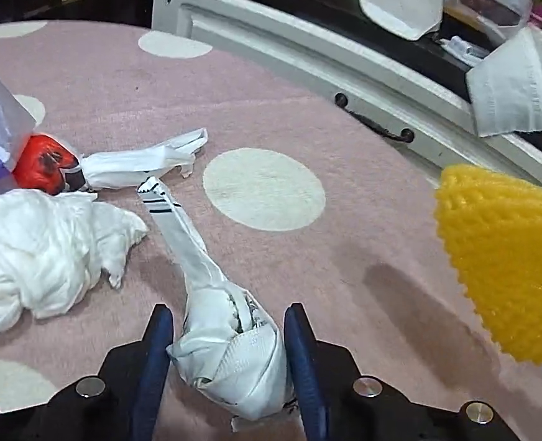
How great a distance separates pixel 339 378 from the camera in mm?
83

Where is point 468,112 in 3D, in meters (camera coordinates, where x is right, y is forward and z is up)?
(0.230, 0.386, 0.122)

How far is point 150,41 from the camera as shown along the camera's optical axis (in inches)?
12.60

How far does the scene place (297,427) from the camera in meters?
0.132

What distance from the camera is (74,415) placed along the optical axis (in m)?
0.061

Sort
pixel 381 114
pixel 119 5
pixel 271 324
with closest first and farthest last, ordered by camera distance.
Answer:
pixel 271 324 → pixel 381 114 → pixel 119 5

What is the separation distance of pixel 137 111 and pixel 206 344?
19.3 centimetres

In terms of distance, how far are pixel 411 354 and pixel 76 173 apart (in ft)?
0.588

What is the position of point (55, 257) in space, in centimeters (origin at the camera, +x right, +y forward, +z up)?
(-7.8, 12.3, -1.4)

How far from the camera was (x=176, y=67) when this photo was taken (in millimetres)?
294

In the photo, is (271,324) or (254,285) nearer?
(271,324)

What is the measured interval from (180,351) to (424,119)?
16.64 inches

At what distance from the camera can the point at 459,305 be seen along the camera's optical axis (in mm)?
193

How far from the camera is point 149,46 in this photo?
0.312 metres

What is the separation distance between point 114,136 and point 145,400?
0.184 meters

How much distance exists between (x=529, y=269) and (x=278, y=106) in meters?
0.219

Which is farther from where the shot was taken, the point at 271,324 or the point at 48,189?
the point at 48,189

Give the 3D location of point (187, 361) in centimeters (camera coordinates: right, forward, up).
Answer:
(-2.3, 10.0, -3.9)

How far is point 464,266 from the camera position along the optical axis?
0.132 m

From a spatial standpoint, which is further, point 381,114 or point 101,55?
point 381,114

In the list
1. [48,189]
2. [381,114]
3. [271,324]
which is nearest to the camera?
[271,324]

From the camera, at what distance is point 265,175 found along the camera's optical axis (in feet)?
0.737

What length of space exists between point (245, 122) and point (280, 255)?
0.113 meters
